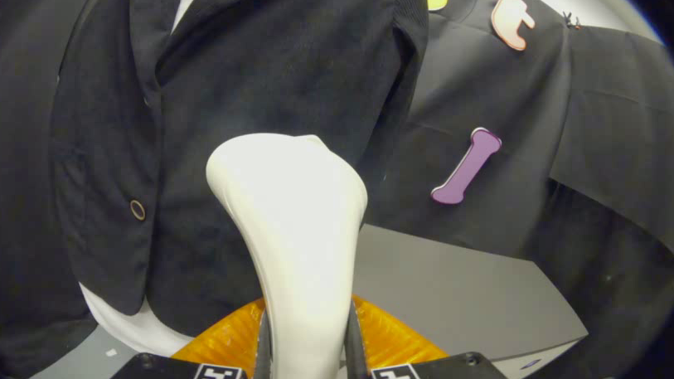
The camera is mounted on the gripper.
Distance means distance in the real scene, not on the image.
How distant is the point at x=259, y=70 from the point at x=166, y=274? Roughly is fine. Answer: 25 cm
Report the depth value at the dark jacket at pixel x=266, y=72. Roughly is fine. Answer: 19 cm
Depth estimate for the point at x=463, y=33, please. Roughly is fine. Answer: 55 cm
